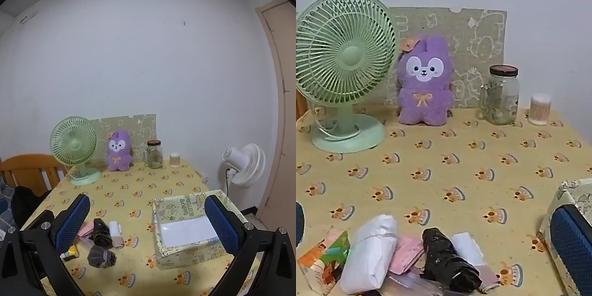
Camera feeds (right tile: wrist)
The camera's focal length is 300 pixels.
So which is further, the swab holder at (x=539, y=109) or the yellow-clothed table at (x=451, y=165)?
The swab holder

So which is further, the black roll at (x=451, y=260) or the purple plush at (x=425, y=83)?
The purple plush

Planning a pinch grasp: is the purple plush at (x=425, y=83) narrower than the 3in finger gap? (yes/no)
No

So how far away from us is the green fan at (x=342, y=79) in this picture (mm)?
511mm

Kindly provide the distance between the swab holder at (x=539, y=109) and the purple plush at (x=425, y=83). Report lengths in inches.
12.0in

